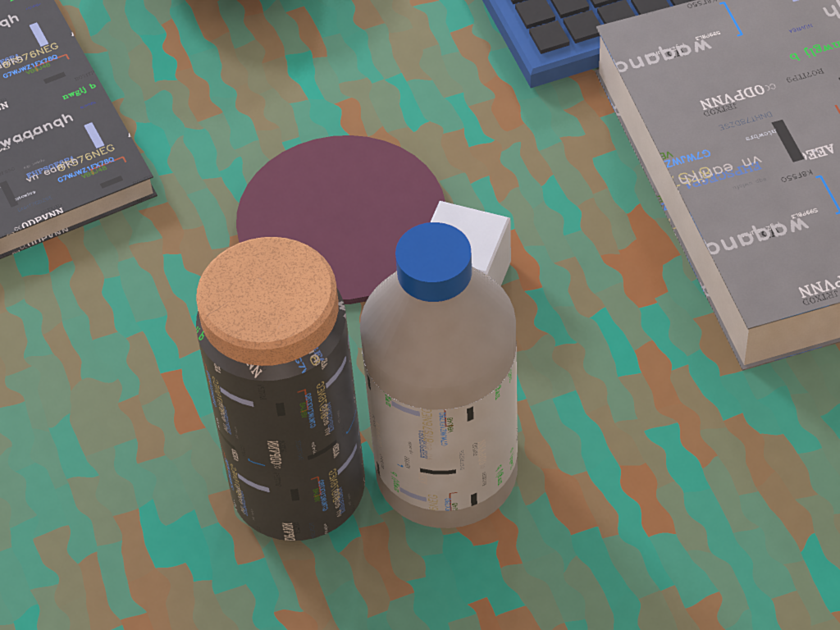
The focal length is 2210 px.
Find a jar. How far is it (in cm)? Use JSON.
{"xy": [281, 386], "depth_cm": 87.8}
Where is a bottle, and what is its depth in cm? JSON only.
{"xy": [441, 382], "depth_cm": 89.1}
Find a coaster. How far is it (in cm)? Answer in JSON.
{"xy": [342, 205], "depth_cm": 108.8}
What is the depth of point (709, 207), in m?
1.039
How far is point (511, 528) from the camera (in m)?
0.980
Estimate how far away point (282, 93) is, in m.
1.138
